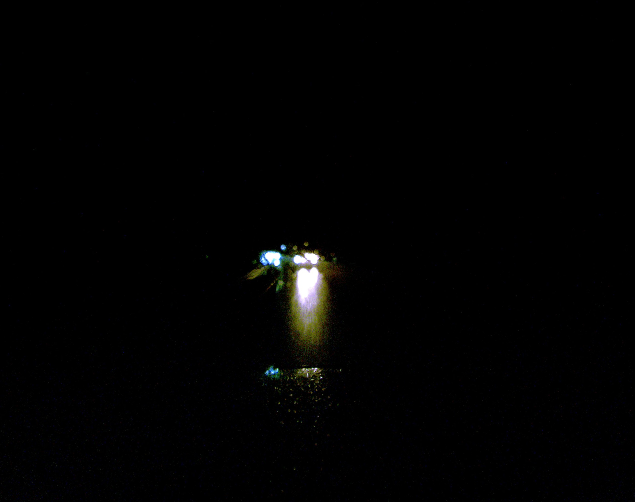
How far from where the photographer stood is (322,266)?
73.4 ft

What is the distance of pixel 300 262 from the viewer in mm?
22947

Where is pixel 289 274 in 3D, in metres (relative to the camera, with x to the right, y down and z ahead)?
(-2.08, 1.55, 16.11)

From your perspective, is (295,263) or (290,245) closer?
(295,263)

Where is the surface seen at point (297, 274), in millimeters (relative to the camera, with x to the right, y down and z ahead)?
(-1602, 1537, 16639)

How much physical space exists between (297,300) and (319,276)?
707cm

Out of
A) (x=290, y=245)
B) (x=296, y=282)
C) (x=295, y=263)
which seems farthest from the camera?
(x=290, y=245)

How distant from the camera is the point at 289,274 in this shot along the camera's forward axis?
1650 cm

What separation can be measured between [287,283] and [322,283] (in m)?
1.91

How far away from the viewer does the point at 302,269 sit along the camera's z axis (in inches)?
887

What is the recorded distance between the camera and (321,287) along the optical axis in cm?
1011

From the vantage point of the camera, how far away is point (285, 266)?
25.4 m

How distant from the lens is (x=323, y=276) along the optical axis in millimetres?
14645

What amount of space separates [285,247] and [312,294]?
56466 mm

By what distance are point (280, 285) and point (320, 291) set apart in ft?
9.73

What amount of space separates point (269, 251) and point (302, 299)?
73035 millimetres

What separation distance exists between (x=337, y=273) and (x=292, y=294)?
7.32m

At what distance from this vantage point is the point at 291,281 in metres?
12.8

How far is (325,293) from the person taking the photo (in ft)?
28.8

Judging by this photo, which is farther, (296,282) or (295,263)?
(295,263)

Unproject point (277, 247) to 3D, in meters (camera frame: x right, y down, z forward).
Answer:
(-12.09, -1.64, 65.90)

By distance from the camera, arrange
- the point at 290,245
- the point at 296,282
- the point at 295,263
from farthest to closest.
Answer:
1. the point at 290,245
2. the point at 295,263
3. the point at 296,282
